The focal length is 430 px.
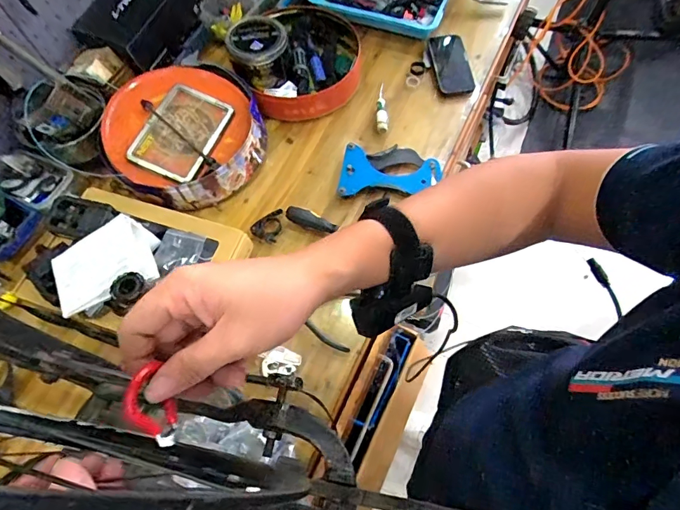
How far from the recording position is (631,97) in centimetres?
209.7

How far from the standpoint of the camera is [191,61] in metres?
0.941

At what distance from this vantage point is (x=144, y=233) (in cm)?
71.2

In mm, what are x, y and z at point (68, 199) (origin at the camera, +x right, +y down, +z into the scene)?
(-466, -96, 764)

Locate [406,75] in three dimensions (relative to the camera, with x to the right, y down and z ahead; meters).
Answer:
(0.152, -0.406, 0.968)

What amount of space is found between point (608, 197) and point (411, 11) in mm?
912

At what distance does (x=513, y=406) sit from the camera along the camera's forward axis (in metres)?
0.376

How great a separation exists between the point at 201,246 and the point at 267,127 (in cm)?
32.2

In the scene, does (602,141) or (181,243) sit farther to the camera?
(602,141)

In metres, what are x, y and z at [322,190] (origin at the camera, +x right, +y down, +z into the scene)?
(-0.034, -0.128, 0.859)

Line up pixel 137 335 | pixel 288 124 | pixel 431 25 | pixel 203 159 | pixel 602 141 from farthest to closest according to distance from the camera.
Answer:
1. pixel 602 141
2. pixel 431 25
3. pixel 288 124
4. pixel 203 159
5. pixel 137 335

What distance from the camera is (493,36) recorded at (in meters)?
1.039

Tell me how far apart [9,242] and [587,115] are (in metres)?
2.312

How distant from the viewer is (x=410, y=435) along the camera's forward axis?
4.418ft

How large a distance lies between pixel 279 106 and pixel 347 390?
579 millimetres

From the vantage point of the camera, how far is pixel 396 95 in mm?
946

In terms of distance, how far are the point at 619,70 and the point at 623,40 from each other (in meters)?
0.152

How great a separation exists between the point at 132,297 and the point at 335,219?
36.9cm

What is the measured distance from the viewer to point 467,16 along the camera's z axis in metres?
1.045

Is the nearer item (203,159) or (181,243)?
(181,243)

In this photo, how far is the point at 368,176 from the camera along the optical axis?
2.708 feet

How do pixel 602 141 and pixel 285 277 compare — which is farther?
pixel 602 141

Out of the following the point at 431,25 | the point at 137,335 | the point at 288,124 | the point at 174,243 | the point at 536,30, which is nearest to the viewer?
the point at 137,335
